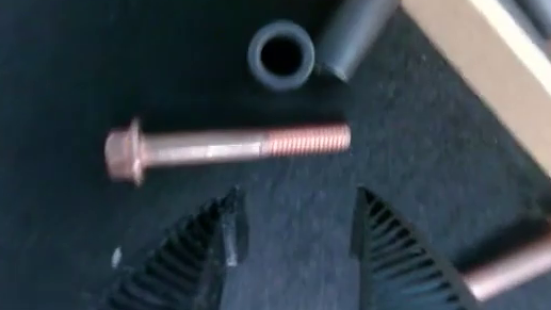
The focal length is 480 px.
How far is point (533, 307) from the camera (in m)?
0.179
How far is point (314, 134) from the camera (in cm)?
16.2
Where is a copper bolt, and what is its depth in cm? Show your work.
Location: (132, 150)
Endpoints: (104, 151), (302, 155)
Apparent span = √((302 − 104)² + (155 − 151)²) = 198 px
Physical span ≈ 6.6 cm
Distance = focal length × physical span ÷ apparent span = 480 × 6.6 ÷ 198 = 16.0 cm
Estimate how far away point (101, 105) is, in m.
0.163
